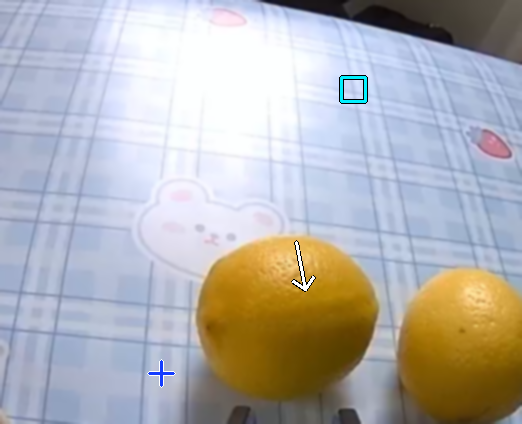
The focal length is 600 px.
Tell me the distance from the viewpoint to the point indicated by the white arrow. 17.8 cm
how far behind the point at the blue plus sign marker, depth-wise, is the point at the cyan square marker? 13.2 cm
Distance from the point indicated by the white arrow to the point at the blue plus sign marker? 6.8 cm
